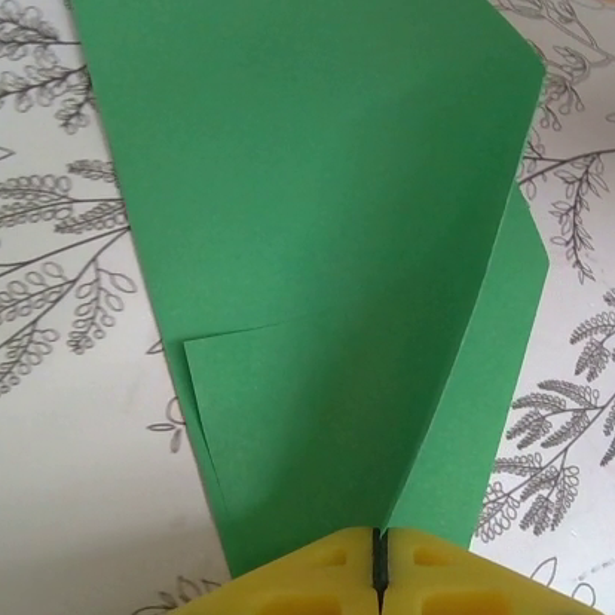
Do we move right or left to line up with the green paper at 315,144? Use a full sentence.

To center on the green paper at 315,144, the arm must translate left.

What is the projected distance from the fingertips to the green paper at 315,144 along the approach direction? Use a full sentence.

The green paper at 315,144 lies ahead of the gripper tips, along the gripper axis, by 2.6 in.

